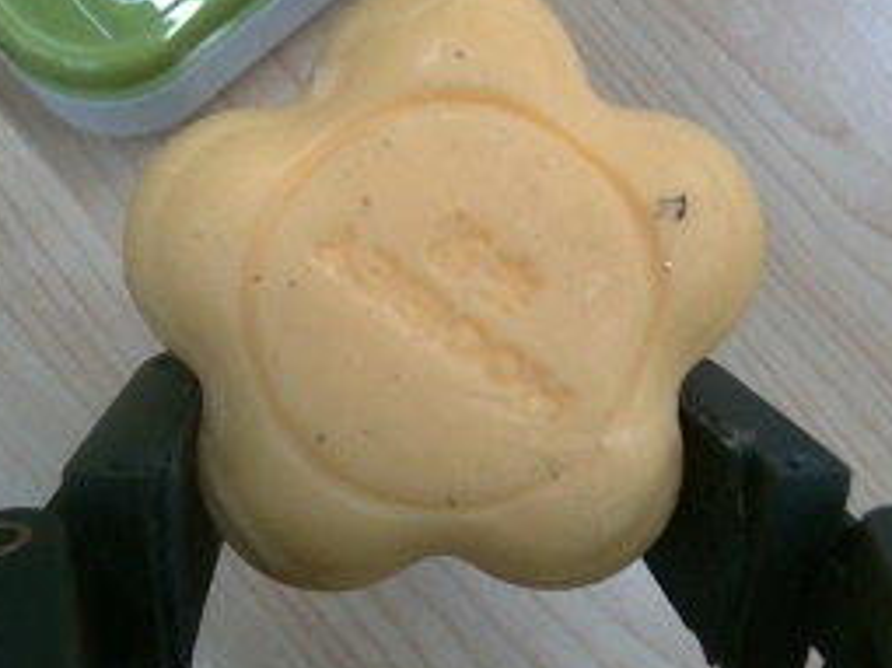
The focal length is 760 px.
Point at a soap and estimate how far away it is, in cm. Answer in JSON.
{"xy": [446, 246], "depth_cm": 6.8}
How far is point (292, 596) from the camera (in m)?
0.164
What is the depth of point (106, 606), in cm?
7.0
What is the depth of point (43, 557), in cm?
6.4
